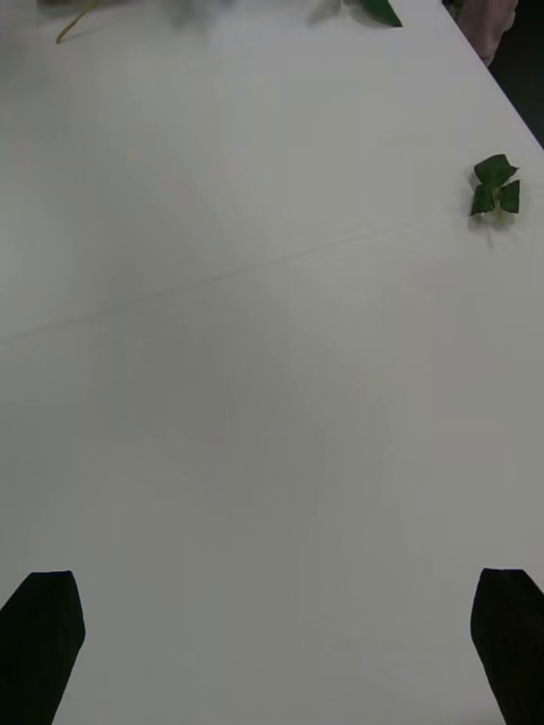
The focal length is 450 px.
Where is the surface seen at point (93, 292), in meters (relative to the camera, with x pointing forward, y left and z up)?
(0.470, 0.183, 0.075)

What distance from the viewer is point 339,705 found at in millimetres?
332

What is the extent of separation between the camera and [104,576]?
0.37 m

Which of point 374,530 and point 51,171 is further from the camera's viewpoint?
point 51,171

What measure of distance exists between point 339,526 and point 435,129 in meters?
0.46

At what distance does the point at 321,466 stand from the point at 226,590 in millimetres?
130

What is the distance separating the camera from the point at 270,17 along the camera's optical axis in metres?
0.61

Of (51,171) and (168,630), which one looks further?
(51,171)

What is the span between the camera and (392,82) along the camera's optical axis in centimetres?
55.0

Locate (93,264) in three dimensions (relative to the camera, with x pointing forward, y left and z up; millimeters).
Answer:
(482, 188, 108)

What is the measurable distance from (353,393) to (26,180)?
459 mm

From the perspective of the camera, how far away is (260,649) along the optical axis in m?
0.35

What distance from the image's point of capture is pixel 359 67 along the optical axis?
563mm

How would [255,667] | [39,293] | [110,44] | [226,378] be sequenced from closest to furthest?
[255,667], [226,378], [39,293], [110,44]

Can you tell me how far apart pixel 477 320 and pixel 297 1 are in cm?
52.4

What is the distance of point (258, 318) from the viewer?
17.62 inches

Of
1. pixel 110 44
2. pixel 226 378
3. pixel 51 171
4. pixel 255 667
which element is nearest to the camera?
pixel 255 667

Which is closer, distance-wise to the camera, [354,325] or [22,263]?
[354,325]

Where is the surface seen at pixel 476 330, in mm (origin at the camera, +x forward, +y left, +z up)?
(429, -203, 33)

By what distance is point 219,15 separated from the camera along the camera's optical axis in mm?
614

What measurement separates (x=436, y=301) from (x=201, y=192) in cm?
28.6

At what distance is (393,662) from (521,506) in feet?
0.54

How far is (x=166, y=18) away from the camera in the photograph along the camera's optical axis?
0.62m
